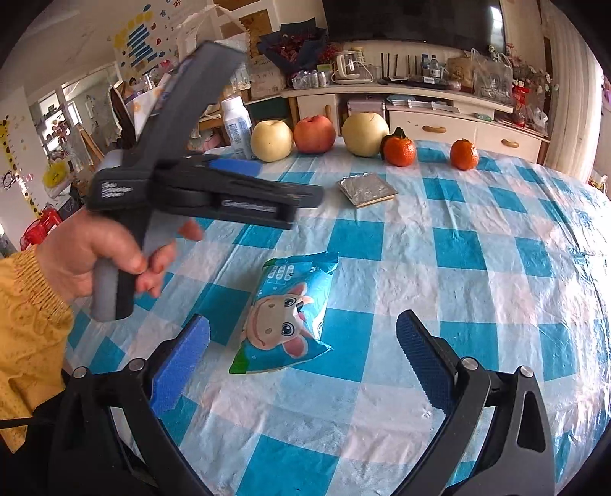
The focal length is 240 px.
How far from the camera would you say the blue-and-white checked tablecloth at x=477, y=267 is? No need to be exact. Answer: 0.18m
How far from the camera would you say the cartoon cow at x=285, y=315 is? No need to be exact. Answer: 0.15m
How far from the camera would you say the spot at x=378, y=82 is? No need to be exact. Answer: 1.12m
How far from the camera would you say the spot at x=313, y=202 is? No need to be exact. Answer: 0.18m
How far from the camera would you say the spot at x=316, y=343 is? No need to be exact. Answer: 0.14m
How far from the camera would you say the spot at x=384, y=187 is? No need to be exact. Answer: 0.28m
